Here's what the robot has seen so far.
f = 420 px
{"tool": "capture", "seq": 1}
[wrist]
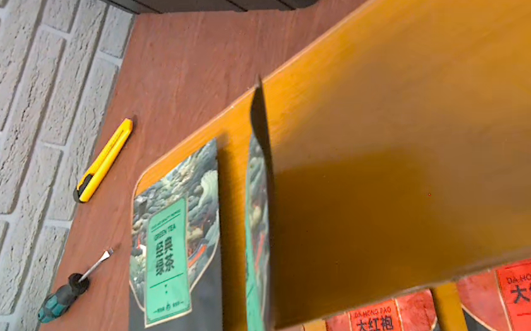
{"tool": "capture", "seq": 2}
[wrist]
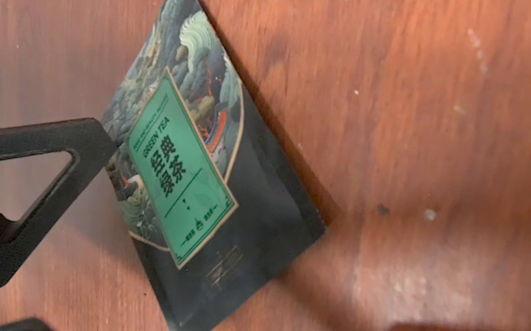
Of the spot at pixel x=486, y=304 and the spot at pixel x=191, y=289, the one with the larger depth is the spot at pixel x=191, y=289.
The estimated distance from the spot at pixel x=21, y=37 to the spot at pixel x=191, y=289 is 18 cm.
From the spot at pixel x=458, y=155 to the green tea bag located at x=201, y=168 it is 8 cm.
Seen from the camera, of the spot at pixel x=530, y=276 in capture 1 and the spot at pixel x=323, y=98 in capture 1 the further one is the spot at pixel x=530, y=276 in capture 1.
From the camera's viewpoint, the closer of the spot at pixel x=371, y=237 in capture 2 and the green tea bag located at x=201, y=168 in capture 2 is the spot at pixel x=371, y=237 in capture 2.
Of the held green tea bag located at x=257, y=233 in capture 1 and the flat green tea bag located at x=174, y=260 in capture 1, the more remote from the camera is the flat green tea bag.
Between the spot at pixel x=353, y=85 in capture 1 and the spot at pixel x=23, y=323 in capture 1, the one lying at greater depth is the spot at pixel x=23, y=323 in capture 1.
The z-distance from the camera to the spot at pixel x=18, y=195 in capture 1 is 67 cm.
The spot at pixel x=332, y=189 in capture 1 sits 15 cm from the camera.
